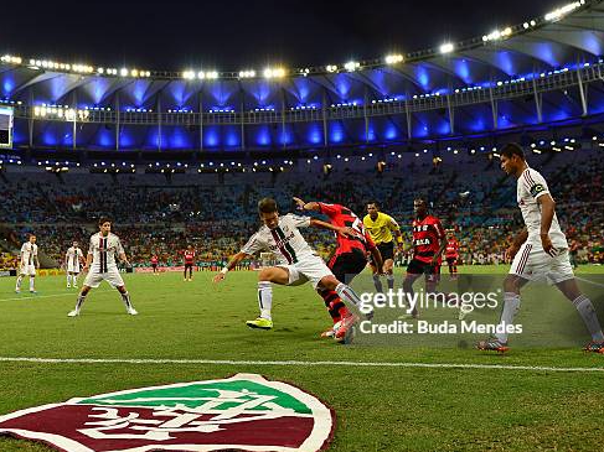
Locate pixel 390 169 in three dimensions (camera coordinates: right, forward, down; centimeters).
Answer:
(1118, 7104, -727)

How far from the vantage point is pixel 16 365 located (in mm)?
6231

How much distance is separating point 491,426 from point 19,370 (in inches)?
192

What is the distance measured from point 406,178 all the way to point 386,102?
1009cm

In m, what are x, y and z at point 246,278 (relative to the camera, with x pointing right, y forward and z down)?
(-3.34, 32.91, 3.11)

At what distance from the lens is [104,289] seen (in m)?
23.4

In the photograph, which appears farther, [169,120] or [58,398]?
[169,120]

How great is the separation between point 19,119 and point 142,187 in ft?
52.8

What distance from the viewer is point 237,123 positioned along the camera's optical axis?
67.5 metres

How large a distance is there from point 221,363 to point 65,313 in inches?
317

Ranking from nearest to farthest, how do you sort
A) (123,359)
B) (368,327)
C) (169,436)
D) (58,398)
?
(169,436), (58,398), (123,359), (368,327)

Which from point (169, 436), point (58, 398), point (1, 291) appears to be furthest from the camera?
point (1, 291)

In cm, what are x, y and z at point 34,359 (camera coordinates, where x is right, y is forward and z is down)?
(-329, 665, 165)

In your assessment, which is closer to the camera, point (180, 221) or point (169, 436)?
point (169, 436)

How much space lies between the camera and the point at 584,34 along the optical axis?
4972 centimetres

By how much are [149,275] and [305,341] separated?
113 feet

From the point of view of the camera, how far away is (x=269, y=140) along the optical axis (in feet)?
237

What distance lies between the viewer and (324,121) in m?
67.9

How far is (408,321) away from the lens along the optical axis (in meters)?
8.68

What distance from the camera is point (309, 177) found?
7200 cm

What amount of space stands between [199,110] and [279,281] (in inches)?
2475

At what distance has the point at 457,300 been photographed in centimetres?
911

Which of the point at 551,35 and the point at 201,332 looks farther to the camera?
the point at 551,35
